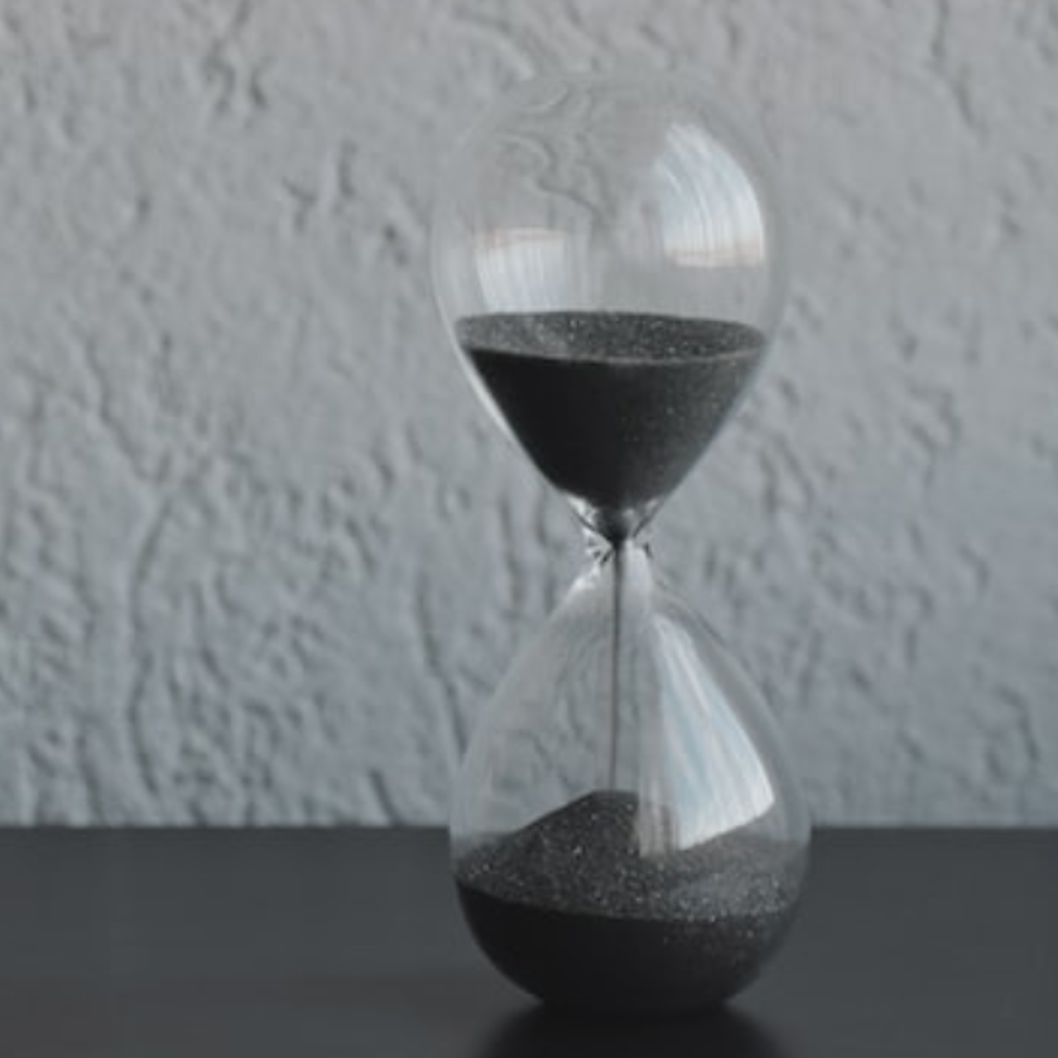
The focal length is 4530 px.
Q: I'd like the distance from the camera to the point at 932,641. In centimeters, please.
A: 96.6 centimeters
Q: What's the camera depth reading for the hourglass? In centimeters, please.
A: 74.8 centimeters
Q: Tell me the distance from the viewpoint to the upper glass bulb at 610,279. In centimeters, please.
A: 72.5 centimeters
